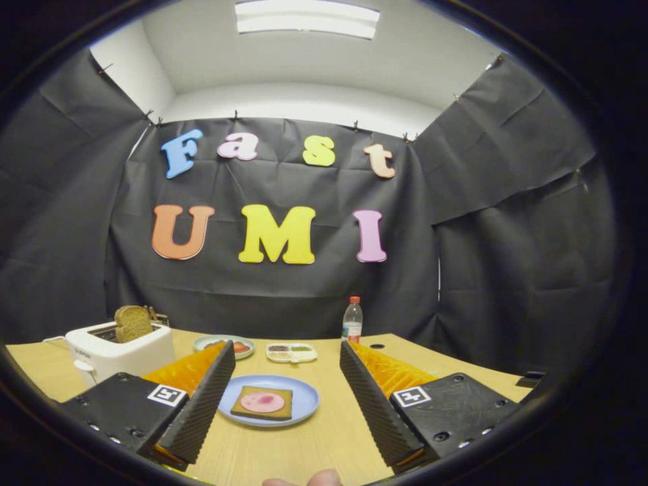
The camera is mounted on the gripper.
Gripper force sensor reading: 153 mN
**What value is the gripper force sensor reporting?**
The gripper force sensor is reporting 153 mN.

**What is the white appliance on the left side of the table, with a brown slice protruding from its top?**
It is a toaster.

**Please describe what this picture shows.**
The picture shows a two-jawed gripper over a wooden table set with a toaster, plates of food and a bottle, in front of black curtains bearing colourful letters that spell "Fast UMI".

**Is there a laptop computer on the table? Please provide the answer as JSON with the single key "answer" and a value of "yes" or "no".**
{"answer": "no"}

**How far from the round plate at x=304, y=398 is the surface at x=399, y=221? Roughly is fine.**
I'd say 108 cm.

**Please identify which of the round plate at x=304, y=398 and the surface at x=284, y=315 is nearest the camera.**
The round plate at x=304, y=398, it seems.

